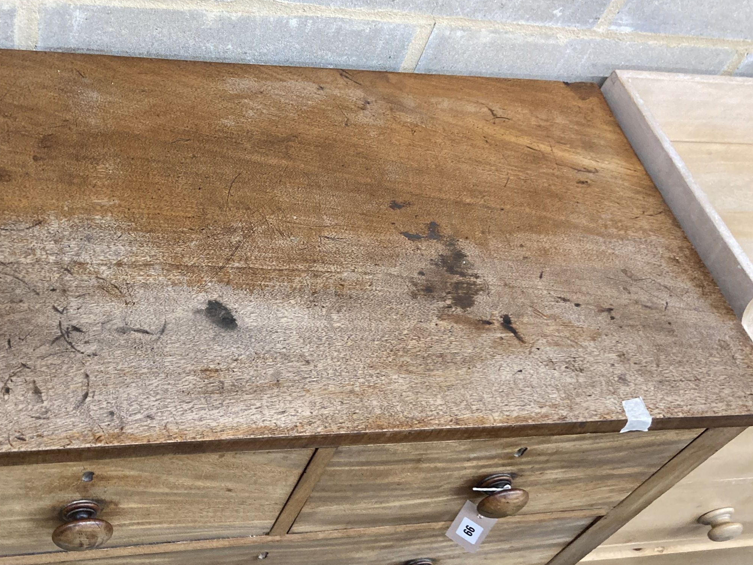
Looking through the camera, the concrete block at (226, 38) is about 126.7 centimetres away.
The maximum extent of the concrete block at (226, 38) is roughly 42.0 centimetres.
